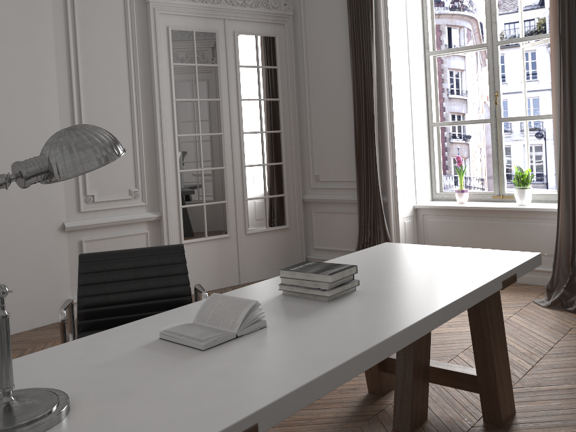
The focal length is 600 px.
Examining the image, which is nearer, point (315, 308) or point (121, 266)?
point (315, 308)

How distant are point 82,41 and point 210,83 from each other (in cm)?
123

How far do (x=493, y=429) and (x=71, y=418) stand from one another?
2.06 m

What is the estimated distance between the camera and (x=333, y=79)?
6.04m

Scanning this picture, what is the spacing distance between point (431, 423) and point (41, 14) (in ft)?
13.9

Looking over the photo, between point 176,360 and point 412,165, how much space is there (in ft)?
14.8

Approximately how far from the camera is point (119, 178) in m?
5.36

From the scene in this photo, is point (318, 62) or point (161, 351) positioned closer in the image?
point (161, 351)

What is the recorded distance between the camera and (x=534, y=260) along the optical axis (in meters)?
2.93

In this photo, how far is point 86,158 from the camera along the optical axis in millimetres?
1471

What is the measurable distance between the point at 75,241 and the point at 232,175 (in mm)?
1579

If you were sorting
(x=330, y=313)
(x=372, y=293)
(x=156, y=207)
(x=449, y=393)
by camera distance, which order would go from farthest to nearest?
(x=156, y=207), (x=449, y=393), (x=372, y=293), (x=330, y=313)

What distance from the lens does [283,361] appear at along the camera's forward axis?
5.75ft

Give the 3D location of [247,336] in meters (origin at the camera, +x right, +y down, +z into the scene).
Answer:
(-0.13, 0.39, 1.99)

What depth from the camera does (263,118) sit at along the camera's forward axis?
609 centimetres

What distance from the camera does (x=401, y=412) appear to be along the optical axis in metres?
2.89

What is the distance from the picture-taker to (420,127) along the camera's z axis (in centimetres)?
603

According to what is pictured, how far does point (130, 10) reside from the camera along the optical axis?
529cm

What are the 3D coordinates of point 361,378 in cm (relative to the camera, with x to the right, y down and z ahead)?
(42, 93, 354)

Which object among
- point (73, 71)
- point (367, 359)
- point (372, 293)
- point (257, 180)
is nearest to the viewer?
point (367, 359)

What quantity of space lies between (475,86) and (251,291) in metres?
6.96

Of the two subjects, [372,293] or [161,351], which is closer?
[161,351]

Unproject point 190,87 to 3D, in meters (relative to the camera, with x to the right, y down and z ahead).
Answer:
(-0.93, -1.22, 5.61)
